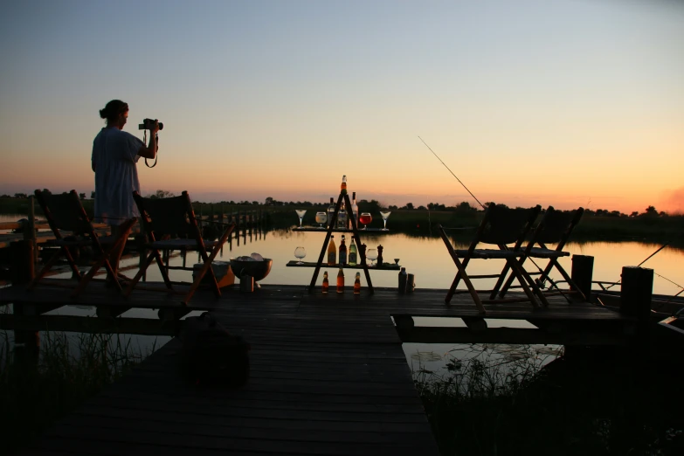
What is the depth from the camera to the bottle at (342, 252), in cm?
527.3
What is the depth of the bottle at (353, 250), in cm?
541.8
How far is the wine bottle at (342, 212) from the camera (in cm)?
546.9
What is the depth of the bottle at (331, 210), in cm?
540.2
